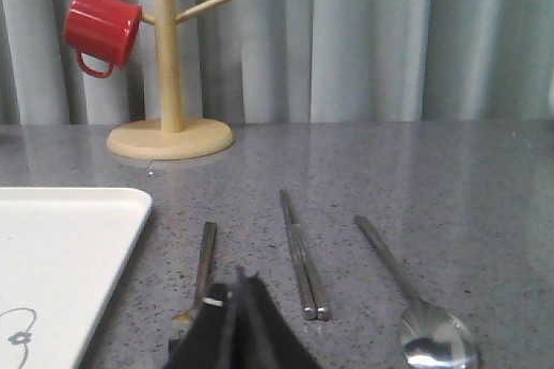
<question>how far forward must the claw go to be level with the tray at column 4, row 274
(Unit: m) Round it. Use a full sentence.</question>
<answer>The approach depth from the fingertips to the tray at column 4, row 274 is about 0.20 metres.</answer>
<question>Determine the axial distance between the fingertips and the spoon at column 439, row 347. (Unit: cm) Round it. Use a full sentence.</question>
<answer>The remaining forward travel before the fingers are even with the spoon at column 439, row 347 is 12 centimetres.</answer>
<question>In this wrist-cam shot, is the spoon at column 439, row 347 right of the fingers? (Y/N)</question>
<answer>Y</answer>
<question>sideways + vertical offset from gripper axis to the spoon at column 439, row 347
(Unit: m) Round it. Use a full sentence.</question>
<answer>Aligning the claw with the spoon at column 439, row 347 in the end effector's frame takes 0.10 metres right and 0.10 metres down.</answer>
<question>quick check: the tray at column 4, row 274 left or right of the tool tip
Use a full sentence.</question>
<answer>Relative to the end effector, the tray at column 4, row 274 falls on the left.</answer>
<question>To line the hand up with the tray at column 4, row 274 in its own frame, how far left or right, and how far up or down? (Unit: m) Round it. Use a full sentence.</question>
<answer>Aligning the claw with the tray at column 4, row 274 in the gripper's own frame takes 0.15 metres left and 0.11 metres down.</answer>
